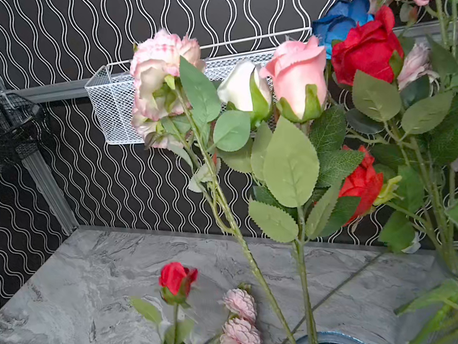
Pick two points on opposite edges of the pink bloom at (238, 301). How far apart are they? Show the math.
Actual span ≈ 6.3 cm
Opposite edges: (226, 293), (256, 312)
Span in pixels = √((256 − 226)² + (312 − 293)²) = 36 px
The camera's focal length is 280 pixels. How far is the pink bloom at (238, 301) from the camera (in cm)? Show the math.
Distance = focal length × actual span ÷ span in pixels = 280 × 6.3 ÷ 36 = 49.0 cm
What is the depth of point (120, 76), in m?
0.56
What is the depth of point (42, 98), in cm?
67.1
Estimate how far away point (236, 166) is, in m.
0.28
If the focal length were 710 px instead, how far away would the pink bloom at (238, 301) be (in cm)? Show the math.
Distance = focal length × actual span ÷ span in pixels = 710 × 6.3 ÷ 36 = 124.2 cm
